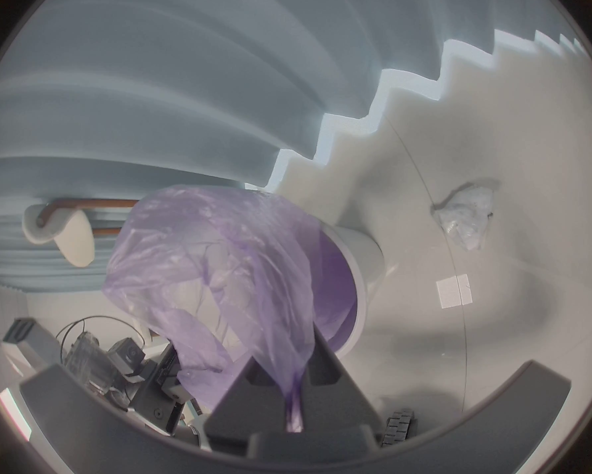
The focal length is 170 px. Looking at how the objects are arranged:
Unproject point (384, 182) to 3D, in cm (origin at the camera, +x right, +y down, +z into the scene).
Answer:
(20.6, -12.7, 36.3)

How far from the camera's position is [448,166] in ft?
0.879

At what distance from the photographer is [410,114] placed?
30.0 cm

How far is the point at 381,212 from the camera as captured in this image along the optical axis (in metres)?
0.373

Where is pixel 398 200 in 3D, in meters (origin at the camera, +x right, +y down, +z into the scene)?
(0.230, -0.082, 0.346)

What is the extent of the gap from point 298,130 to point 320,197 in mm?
190

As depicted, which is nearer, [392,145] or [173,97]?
[173,97]

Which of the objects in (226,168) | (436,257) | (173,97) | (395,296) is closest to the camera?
(173,97)

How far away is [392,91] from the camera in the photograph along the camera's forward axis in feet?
1.033

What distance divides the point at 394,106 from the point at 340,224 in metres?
0.337

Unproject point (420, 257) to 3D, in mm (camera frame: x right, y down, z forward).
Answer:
(269, 46, 321)

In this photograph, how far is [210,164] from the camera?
407 mm

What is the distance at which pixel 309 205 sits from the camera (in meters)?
0.504

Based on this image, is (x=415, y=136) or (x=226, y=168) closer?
(x=415, y=136)

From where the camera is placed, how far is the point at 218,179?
56.8 centimetres

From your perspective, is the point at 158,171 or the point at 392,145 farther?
the point at 158,171

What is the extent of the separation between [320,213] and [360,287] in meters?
0.330

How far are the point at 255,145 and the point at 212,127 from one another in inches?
5.62

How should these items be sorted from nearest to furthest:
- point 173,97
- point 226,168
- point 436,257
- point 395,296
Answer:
point 173,97
point 436,257
point 395,296
point 226,168

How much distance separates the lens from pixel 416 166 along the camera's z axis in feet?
1.026

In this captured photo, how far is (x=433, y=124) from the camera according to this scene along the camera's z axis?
27.2cm

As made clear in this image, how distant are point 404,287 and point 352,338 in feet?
0.796

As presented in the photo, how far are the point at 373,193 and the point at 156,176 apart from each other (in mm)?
612
